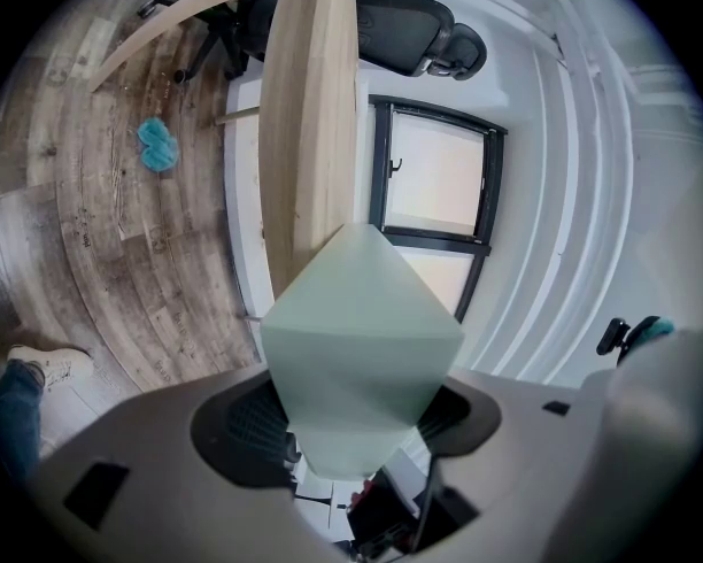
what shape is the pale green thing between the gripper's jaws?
it looks like an angular block with flat faces and pointed corners.

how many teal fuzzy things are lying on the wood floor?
just one

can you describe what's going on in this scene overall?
it's a fisheye view of a room, turned on its side, with a gripper holding a pale green block-like object near the middle. around it there's a light wooden table, a black office chair, a dark-framed window and wood-look flooring. someone's shoe and jeans show at the left edge.

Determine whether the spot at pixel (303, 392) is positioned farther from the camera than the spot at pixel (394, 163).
No

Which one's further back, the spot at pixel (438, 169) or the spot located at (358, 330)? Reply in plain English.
The farther one is the spot at pixel (438, 169).

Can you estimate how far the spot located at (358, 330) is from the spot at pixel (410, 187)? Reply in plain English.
My estimate is 118.5 cm.

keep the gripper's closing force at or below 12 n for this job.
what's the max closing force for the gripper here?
the closing force is capped at 12 n.

